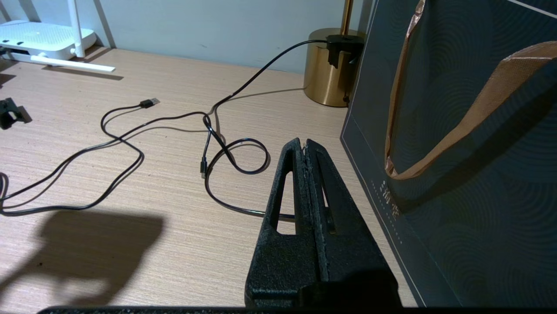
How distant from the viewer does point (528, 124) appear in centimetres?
16.1

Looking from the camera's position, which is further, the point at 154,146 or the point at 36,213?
the point at 154,146

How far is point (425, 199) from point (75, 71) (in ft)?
2.157

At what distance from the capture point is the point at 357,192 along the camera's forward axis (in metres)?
0.370

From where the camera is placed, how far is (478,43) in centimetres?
18.9

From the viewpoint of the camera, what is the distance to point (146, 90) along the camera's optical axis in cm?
51.8

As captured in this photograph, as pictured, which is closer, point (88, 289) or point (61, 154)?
point (88, 289)

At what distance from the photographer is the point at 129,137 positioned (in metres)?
0.423

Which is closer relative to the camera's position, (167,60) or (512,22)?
(512,22)

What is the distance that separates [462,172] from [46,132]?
537 millimetres

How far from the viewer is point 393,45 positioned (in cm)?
28.9

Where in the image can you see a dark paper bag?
(457,144)

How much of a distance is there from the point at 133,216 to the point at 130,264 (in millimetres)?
60

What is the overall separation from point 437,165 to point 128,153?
383 millimetres

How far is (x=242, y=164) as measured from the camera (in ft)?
1.294

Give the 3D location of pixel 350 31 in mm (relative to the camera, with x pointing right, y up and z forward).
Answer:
(134, 234, 521)

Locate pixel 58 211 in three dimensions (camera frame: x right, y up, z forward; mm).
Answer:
(-253, -62, 323)

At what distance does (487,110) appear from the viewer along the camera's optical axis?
0.494 feet
